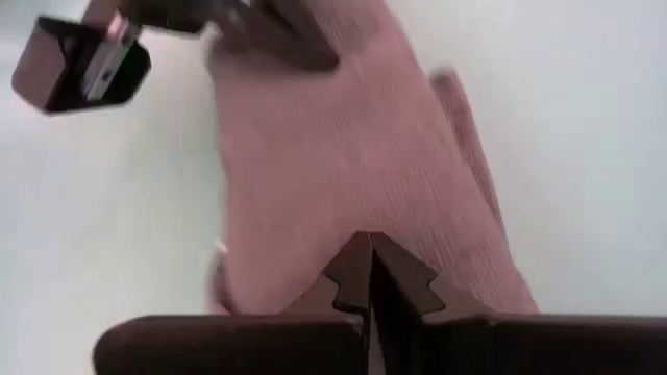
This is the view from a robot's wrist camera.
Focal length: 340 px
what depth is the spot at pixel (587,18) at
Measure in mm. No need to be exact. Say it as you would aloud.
one hundred sixty-nine millimetres
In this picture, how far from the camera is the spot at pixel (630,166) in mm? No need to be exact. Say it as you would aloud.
one hundred thirty-eight millimetres
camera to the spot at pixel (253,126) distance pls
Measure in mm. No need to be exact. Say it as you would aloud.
one hundred thirty-six millimetres
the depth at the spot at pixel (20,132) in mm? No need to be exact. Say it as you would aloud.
two hundred fifty-four millimetres
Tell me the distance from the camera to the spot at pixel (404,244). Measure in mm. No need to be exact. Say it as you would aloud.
one hundred seven millimetres
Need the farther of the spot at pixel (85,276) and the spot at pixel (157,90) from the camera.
the spot at pixel (157,90)
